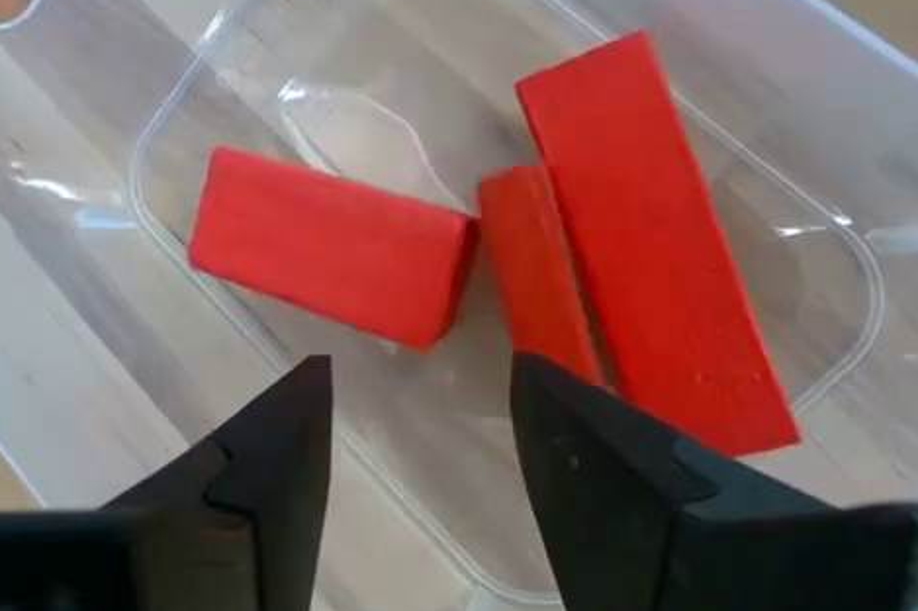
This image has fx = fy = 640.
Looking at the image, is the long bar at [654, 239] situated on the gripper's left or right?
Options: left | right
right
